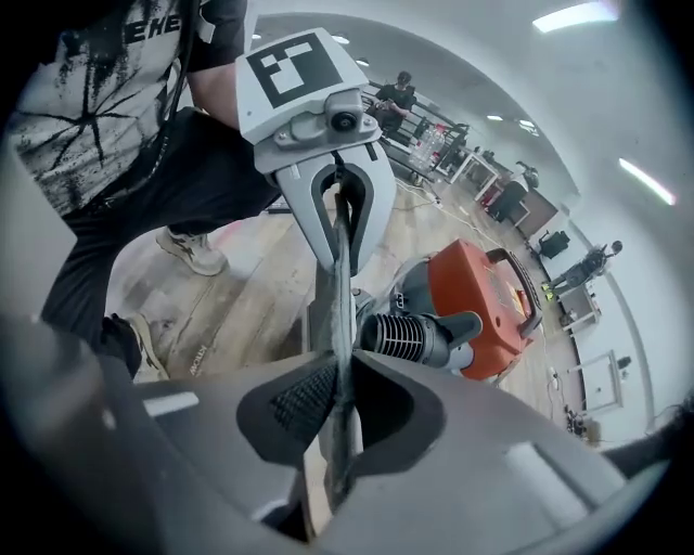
distance from camera to the spot at (278, 351)?
A) 12.5 centimetres
B) 87.9 centimetres
C) 45.8 centimetres
D) 23.9 centimetres

C

Camera distance of the spot at (474, 373)?
A) 8.1 centimetres
B) 1.7 centimetres
C) 17.8 centimetres
D) 3.7 centimetres

C

How distant is the spot at (474, 373) from the spot at (402, 333)?
A) 9.8 centimetres
B) 6.2 centimetres
C) 15.7 centimetres

C

How far apart are the spot at (421, 142) and the spot at (296, 194) in real space, point to point?
A) 1283.6 centimetres
B) 398.6 centimetres
C) 715.3 centimetres
D) 222.1 centimetres

D

Can you tell how far the spot at (300, 266) is from the camera?
A) 143.9 centimetres
B) 29.8 centimetres
C) 65.4 centimetres

C

For this image, determine the depth of the spot at (296, 194).
A) 6.8 centimetres
B) 2.2 centimetres
C) 11.7 centimetres
D) 3.9 centimetres

C

